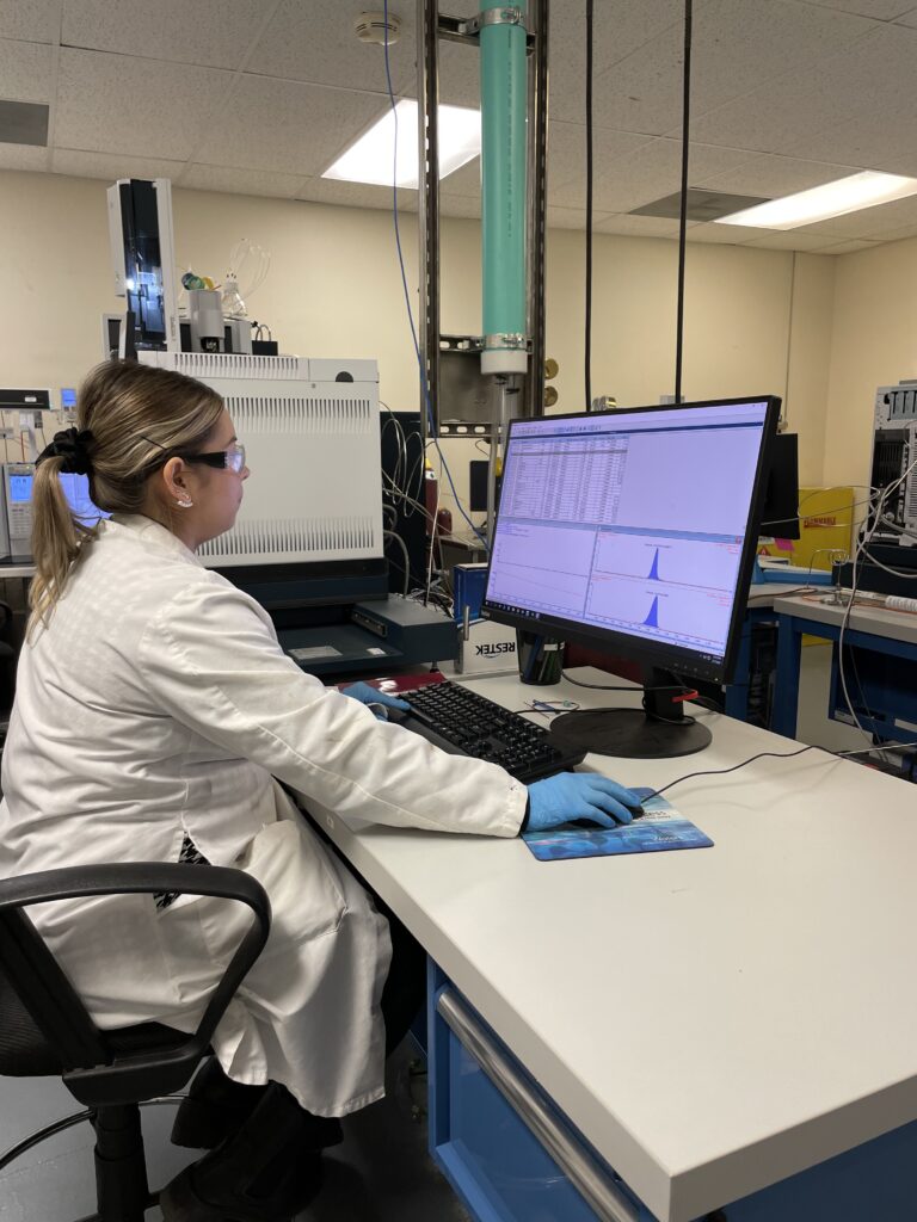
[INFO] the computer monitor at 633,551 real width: 50 centimeters
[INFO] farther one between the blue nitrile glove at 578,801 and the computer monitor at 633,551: the computer monitor
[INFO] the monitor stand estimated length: 24 centimeters
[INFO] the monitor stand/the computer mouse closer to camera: the computer mouse
